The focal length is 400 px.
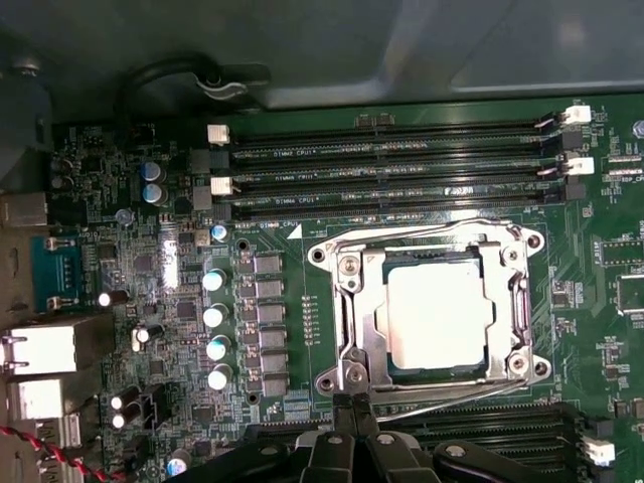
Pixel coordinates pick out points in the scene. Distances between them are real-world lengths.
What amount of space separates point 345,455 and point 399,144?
0.122 meters

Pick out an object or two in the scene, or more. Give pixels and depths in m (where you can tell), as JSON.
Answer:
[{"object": "small flat square silvery-topped cpu", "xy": [435, 315], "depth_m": 0.164}, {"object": "thin wire lever", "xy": [443, 405]}, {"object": "thin silvery windowed cpu cover", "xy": [500, 307], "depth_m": 0.166}, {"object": "green circuit board", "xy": [303, 333], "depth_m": 0.171}]

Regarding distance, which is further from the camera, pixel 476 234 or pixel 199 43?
pixel 476 234

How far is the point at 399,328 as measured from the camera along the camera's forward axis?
0.165m

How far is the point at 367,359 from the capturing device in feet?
0.543

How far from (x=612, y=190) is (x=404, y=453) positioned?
15.1 centimetres

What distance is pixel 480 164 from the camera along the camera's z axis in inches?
6.71

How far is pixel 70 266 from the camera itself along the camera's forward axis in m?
0.166

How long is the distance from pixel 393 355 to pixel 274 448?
0.074 meters

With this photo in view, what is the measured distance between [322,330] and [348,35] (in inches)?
4.43

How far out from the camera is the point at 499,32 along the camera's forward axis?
12.1 cm

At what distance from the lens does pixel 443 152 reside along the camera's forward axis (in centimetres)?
17.0

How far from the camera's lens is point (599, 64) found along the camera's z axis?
0.150 m

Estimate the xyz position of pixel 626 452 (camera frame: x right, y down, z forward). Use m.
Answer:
(0.135, 0.091, 0.175)

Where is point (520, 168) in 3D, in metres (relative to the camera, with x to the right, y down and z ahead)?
(0.086, -0.034, 0.170)

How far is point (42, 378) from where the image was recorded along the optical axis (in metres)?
0.142

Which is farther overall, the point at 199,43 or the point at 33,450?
the point at 33,450

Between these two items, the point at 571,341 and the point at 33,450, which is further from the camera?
the point at 571,341
